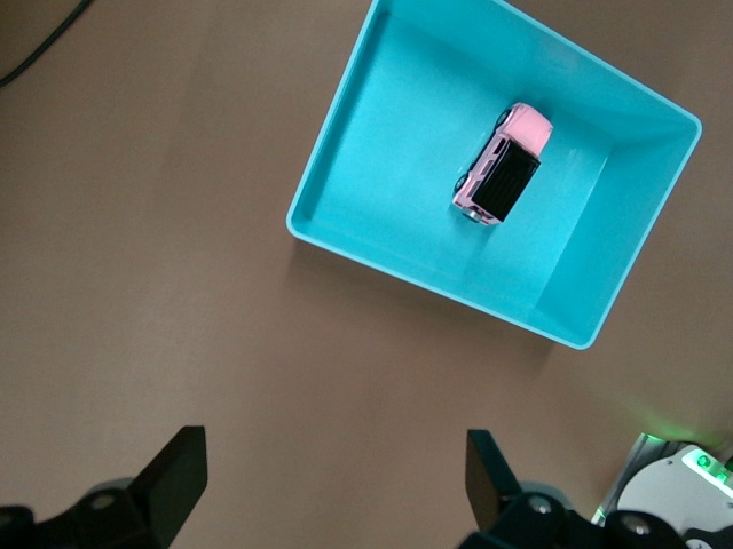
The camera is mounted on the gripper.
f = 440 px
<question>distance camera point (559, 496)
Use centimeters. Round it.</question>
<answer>59 cm from the camera.</answer>
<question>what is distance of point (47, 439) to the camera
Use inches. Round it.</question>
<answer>Point (47, 439) sits about 18 in away.</answer>
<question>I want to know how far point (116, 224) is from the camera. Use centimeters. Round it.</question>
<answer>The depth is 43 cm.</answer>
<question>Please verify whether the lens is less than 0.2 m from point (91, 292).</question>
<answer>no</answer>
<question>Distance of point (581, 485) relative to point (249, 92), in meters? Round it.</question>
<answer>The distance is about 0.64 m.</answer>
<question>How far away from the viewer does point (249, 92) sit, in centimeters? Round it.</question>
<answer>Close to 43 cm.</answer>
